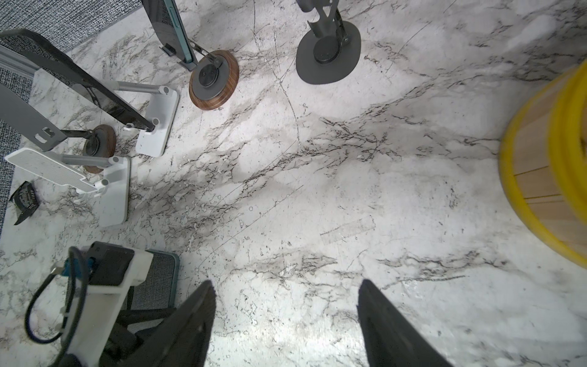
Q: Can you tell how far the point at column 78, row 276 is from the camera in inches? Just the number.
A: 7.0
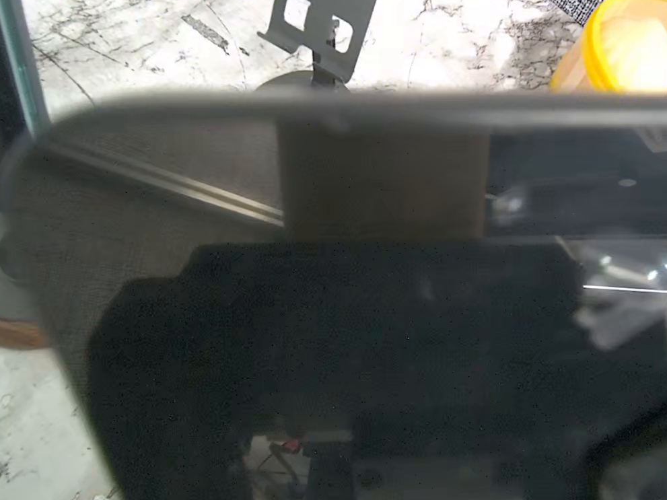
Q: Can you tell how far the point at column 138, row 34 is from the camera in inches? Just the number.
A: 14.0
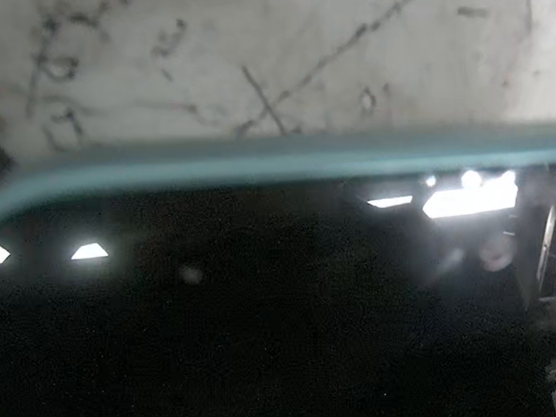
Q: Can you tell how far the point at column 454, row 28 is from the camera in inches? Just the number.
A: 3.1
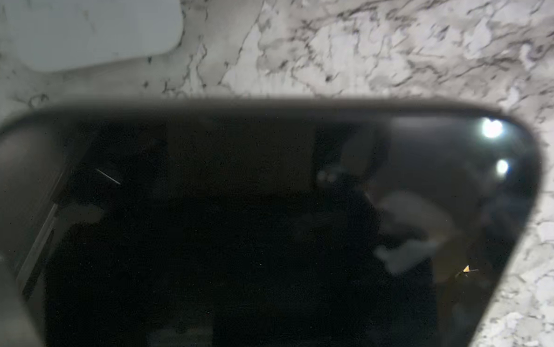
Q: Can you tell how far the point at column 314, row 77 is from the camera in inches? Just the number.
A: 5.5
